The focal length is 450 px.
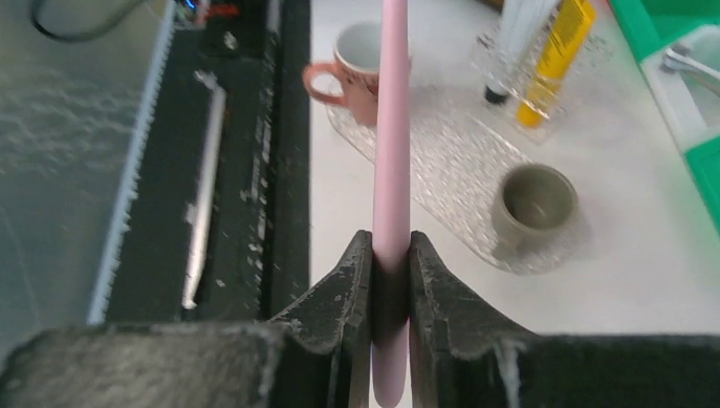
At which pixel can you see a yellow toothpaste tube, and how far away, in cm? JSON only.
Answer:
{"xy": [555, 48], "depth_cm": 37.1}

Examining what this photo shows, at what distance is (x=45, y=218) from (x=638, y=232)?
1.746ft

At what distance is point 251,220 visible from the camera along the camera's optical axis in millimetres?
410

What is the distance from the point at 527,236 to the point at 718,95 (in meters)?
0.303

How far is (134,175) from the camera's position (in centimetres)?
43.1

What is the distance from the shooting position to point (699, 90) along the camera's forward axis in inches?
17.67

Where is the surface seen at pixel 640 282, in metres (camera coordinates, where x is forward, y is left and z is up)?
(0.379, -0.248, -0.070)

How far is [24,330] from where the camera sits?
0.366 meters

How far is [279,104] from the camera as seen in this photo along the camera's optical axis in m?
0.485

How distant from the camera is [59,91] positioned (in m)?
0.481

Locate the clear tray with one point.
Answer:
(443, 164)

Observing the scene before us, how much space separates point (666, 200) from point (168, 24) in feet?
1.868

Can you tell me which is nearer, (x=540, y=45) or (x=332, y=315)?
(x=332, y=315)

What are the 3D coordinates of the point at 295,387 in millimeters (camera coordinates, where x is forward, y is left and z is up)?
(43, 6, -17)

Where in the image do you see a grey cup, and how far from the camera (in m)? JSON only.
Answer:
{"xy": [536, 199], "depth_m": 0.391}

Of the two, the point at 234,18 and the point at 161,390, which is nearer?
the point at 161,390

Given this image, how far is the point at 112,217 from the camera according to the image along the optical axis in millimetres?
411

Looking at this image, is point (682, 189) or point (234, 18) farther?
point (234, 18)

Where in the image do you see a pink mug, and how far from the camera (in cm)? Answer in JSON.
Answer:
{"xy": [361, 48], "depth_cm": 41.1}

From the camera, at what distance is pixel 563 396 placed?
0.100 ft

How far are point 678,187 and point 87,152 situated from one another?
576mm

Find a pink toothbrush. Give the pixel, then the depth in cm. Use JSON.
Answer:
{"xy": [392, 95], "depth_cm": 12.7}
